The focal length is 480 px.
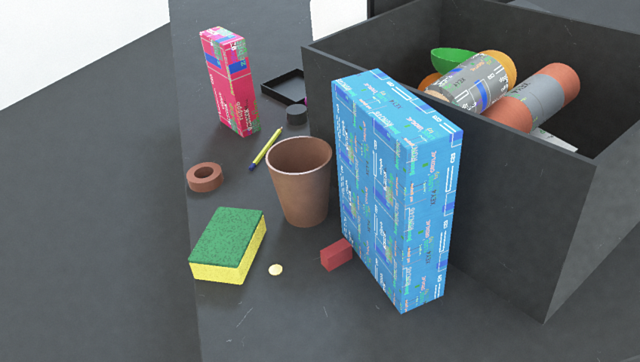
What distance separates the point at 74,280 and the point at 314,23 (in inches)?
52.68

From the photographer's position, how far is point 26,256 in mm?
1740

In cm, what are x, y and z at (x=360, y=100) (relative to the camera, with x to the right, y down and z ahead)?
(4.1, -8.2, 49.2)

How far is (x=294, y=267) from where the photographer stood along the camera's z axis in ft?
2.074

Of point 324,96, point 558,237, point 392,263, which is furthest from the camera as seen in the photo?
point 324,96

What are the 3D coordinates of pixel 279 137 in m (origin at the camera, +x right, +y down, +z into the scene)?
(-0.074, -0.080, 0.886)

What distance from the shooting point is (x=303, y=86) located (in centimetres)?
103.5

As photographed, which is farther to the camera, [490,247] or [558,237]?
[490,247]

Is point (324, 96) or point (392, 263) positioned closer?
point (392, 263)

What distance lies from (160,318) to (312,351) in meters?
1.085

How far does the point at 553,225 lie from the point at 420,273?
146mm

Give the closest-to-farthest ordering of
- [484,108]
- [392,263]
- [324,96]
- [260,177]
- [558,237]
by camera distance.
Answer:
[558,237], [392,263], [484,108], [324,96], [260,177]

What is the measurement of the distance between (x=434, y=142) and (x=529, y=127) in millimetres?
240

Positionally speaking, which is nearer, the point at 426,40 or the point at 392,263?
the point at 392,263

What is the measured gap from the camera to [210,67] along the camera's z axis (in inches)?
34.23

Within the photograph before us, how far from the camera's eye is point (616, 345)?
0.509 m

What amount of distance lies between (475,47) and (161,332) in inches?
46.50

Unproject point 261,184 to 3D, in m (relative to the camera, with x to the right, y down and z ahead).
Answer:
(-0.095, 0.006, 0.779)

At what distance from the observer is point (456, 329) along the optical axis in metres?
0.539

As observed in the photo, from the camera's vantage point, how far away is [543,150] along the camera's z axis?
43.3cm

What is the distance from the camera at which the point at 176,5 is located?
1.572m

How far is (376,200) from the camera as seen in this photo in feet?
1.709

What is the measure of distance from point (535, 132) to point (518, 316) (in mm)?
251
